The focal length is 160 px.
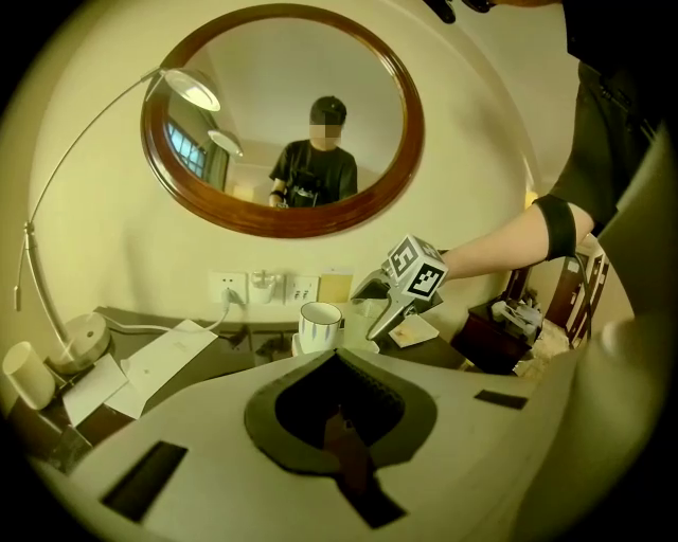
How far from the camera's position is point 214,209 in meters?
0.28

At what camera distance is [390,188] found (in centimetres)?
41.0

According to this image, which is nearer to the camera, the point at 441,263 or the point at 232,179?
the point at 441,263

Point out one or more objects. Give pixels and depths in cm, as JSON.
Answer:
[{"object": "mug", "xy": [318, 325], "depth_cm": 26.1}]

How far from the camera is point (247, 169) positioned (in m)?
0.30

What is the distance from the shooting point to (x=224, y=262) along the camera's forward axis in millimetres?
346

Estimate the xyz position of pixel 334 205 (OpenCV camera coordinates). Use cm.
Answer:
(0.3, -15.5, 37.8)

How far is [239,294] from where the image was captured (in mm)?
376

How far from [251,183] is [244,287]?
250mm

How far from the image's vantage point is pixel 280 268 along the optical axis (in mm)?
400

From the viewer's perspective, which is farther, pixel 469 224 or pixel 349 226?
pixel 469 224

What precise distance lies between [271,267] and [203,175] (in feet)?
0.89

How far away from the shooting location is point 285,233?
355 mm

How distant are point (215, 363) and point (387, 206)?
586 mm

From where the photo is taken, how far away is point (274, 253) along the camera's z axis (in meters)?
0.39

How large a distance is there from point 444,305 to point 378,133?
33.24 inches

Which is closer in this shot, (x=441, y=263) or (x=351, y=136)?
(x=441, y=263)

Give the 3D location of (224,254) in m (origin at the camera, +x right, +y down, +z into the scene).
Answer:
(-0.261, -0.034, 0.342)
